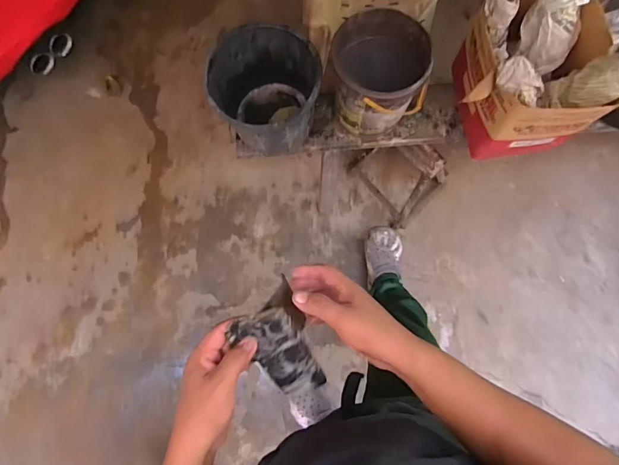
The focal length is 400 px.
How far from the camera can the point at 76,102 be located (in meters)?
1.58

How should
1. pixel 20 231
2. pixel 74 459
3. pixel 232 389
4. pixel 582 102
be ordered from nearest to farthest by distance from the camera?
pixel 232 389 < pixel 582 102 < pixel 74 459 < pixel 20 231

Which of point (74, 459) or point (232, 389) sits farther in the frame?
point (74, 459)

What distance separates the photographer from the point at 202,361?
42.4 centimetres

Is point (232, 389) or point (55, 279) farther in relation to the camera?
point (55, 279)

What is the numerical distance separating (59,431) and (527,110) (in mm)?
1719

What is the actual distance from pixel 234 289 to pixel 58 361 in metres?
0.67

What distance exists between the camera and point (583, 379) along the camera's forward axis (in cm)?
138.3

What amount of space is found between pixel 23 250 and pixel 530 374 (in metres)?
1.90

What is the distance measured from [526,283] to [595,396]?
1.405 feet

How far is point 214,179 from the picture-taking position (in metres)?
1.55

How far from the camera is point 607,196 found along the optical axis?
1476 millimetres

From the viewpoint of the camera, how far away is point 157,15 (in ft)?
5.48

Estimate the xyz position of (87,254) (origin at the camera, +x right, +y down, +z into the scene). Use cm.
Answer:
(-83.8, 8.4, 151.3)

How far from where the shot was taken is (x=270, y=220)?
153.2 centimetres

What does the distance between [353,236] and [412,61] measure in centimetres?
62.9

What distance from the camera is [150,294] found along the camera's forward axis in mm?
1484

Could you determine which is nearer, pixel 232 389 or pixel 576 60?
pixel 232 389

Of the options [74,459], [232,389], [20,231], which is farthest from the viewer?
[20,231]

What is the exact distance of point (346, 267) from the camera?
1.45 meters

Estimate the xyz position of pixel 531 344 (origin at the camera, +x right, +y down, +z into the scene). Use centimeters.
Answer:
(78.0, 39.2, 140.7)

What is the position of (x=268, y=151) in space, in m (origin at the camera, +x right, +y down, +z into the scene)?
(-0.110, -0.219, 1.084)

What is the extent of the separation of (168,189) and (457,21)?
1.34 metres
